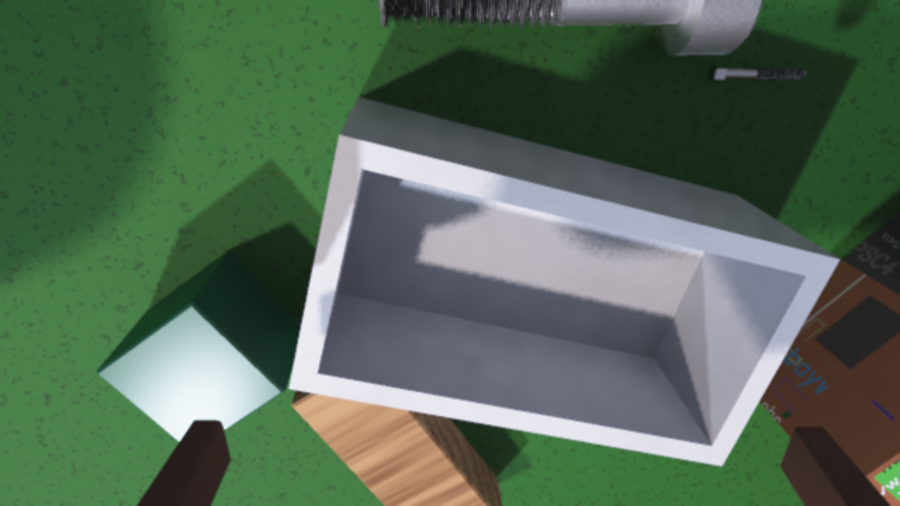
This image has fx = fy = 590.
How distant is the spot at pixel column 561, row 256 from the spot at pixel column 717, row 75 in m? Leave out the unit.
0.067
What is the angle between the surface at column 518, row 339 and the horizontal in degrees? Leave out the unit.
90
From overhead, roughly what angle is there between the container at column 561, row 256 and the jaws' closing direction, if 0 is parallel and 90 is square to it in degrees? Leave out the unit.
15
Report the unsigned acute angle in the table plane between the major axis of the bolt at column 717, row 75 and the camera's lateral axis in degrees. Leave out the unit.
1
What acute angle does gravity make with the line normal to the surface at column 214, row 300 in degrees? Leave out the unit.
90
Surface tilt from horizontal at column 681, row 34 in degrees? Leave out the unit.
90
